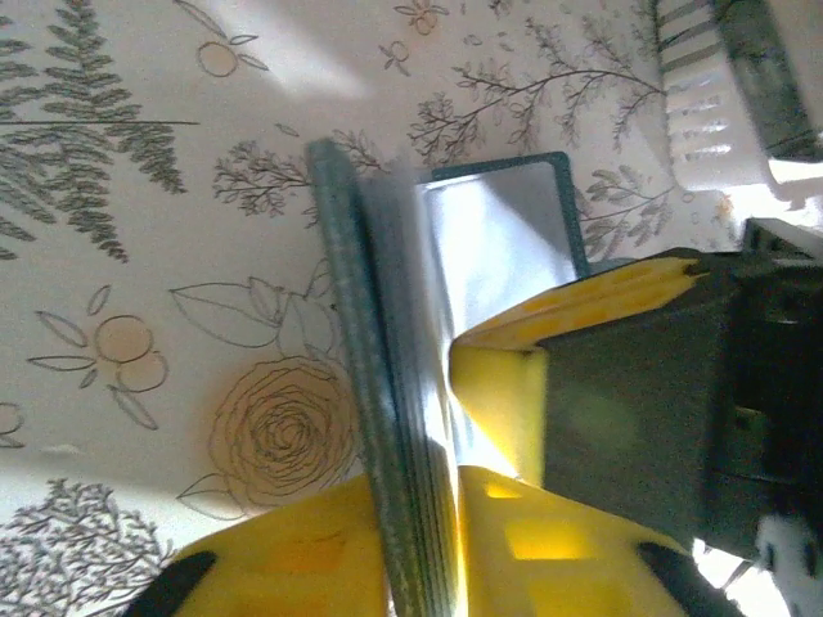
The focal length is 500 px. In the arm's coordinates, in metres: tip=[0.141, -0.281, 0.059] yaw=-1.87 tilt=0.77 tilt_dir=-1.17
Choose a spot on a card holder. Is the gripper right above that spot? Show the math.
Card holder: pixel (373, 424)
Going straight down, the gripper lands at: (321, 445)
Offset right in the picture ≈ -0.015 m, ignoring height (the point only appears right of the landing spot because of the viewpoint)
Offset up in the picture ≈ 0.016 m
Picture right, in the arm's axes = (cos(yaw), sin(yaw)) = (cos(-1.87), sin(-1.87)) = (-0.295, -0.956)
Picture up, in the arm's axes = (-sin(yaw), cos(yaw)) = (0.956, -0.295)
Move = offset right × picture right + offset up × picture up = -0.015 × (-0.295, -0.956) + 0.016 × (0.956, -0.295) = (0.020, 0.010) m
Goal = tip + move = (0.141, -0.281) + (0.020, 0.010) = (0.161, -0.271) m
Distance to move = √(0.020² + 0.010²) = 0.022 m
Lined up (within 0.02 m)? 0.022 ≥ 0.02, so no
